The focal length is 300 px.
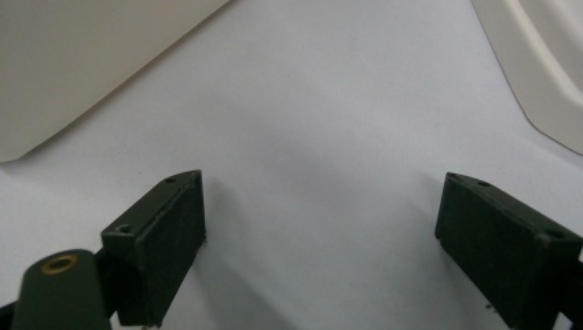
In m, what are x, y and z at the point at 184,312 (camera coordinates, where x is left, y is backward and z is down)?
(0.030, -0.085, 0.042)

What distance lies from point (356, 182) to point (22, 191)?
0.418 ft

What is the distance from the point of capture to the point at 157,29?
5.22 inches

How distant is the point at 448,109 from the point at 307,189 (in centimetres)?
7.5

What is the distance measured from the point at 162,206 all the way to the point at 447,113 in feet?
0.40

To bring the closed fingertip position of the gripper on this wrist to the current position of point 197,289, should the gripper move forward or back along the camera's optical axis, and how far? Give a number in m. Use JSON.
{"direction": "back", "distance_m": 0.023}

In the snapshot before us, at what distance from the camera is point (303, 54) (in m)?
0.14

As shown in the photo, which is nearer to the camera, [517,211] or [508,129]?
[517,211]

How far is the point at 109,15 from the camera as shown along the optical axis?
115mm

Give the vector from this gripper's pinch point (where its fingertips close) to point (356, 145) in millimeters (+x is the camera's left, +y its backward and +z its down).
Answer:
(-18, -12, -15)

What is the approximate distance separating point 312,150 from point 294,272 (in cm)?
4.8

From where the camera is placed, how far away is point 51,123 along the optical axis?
12.0cm

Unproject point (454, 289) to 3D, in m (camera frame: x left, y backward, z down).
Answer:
(-0.048, -0.087, 0.037)

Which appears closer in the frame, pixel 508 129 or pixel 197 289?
pixel 197 289

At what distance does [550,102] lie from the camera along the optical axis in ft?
0.43

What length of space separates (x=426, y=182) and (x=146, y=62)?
132 millimetres

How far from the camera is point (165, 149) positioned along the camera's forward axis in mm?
121

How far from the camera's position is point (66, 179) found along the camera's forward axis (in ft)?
0.38

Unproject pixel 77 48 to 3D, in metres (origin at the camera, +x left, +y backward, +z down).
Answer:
(0.082, -0.114, -0.045)

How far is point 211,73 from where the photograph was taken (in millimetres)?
139

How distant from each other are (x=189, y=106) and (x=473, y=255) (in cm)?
11.7

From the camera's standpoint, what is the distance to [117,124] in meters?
0.13

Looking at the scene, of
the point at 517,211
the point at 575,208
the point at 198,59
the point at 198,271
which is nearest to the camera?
the point at 517,211

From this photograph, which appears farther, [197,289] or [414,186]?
[414,186]

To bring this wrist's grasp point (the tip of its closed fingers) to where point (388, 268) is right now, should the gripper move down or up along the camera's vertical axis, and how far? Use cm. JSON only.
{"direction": "down", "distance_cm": 3.0}

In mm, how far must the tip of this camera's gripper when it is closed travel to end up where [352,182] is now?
16

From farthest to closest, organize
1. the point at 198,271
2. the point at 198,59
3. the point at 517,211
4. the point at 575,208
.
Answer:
the point at 198,59
the point at 575,208
the point at 198,271
the point at 517,211
